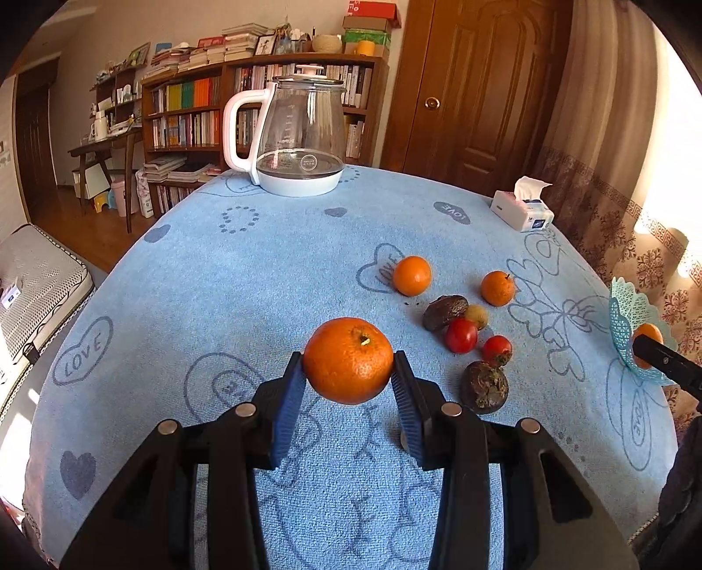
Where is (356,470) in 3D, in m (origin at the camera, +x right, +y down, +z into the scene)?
(0.005, 0.107, 0.134)

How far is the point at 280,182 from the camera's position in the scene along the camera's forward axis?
37.4 centimetres

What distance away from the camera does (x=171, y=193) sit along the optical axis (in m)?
1.569

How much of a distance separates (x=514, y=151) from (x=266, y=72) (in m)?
1.352

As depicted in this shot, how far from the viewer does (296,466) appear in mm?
131

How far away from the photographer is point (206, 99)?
3.794 feet

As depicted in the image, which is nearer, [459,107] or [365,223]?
[365,223]

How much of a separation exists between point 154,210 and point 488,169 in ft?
7.670

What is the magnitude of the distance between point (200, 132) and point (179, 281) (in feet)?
5.320

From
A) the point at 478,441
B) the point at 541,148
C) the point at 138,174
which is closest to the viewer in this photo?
the point at 478,441

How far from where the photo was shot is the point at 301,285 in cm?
24.8

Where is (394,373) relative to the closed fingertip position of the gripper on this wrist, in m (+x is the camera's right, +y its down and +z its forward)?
(0.020, 0.001, -0.021)

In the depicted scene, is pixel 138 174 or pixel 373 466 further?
pixel 138 174

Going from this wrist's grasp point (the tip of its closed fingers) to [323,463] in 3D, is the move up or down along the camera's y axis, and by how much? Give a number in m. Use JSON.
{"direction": "down", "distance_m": 0.069}

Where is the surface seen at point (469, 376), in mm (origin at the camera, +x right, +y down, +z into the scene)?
(90, 65, 178)

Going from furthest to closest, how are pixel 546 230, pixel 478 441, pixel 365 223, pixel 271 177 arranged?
pixel 546 230
pixel 271 177
pixel 365 223
pixel 478 441

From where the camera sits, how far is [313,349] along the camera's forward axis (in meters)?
0.108

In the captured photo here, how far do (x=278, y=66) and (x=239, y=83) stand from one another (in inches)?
10.16

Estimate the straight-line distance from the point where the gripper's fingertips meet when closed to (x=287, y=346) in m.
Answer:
0.081

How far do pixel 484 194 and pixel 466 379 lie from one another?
1405 mm

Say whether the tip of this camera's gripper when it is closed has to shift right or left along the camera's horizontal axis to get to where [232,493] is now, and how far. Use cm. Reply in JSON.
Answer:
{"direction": "left", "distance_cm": 2.6}

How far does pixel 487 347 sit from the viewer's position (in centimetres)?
20.8

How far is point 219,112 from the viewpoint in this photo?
3.825ft

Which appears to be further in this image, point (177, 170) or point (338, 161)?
point (177, 170)

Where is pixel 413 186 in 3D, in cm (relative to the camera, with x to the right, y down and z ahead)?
(12.5, -19.9, 48.8)

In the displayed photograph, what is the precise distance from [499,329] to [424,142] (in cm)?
128.9

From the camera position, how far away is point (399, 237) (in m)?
0.333
